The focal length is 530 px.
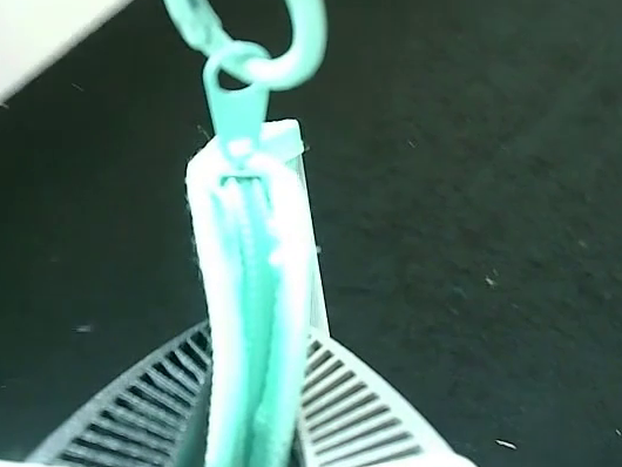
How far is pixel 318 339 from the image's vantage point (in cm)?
11.8

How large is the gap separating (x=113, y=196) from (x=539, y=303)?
0.27 m

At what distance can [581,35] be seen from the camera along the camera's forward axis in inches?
12.29

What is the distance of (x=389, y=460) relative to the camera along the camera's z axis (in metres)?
0.09

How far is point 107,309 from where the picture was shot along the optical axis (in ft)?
1.05

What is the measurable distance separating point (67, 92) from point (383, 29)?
9.07 inches

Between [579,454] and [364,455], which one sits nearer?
[364,455]

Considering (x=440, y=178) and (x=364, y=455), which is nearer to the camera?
(x=364, y=455)

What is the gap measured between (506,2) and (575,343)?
0.21 metres

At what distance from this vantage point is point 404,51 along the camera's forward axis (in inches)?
13.21

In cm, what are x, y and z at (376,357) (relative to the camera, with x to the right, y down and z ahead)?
(3.4, 6.5, 27.7)

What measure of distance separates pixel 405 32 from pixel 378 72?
0.105ft

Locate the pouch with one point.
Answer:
(251,256)

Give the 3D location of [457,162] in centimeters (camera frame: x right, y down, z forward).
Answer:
(8.2, -4.0, 30.3)

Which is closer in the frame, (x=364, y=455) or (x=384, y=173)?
(x=364, y=455)

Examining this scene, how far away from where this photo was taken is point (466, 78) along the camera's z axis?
1.049ft

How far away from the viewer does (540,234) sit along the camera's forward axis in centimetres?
27.9

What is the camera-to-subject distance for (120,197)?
0.35m
